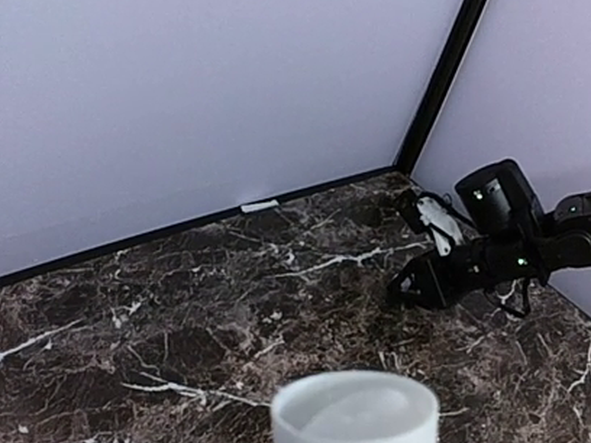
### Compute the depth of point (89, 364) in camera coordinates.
44 cm

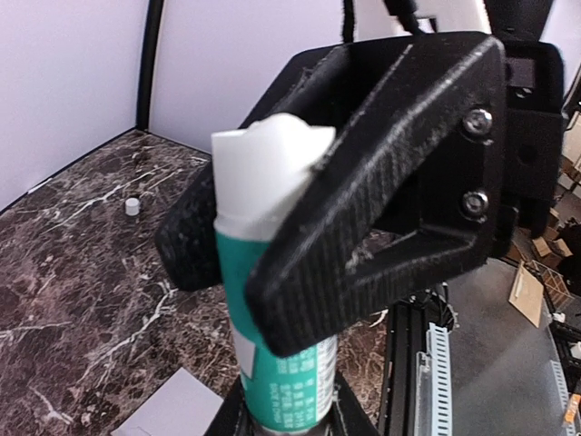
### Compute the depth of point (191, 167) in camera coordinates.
68 cm

